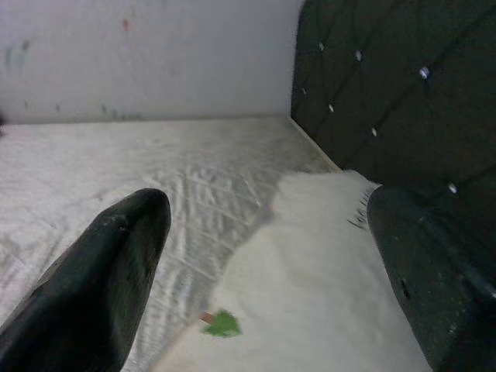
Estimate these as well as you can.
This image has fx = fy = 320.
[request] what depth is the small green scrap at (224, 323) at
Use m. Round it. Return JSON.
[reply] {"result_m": 0.37}
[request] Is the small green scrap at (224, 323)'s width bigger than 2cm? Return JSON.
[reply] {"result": true}
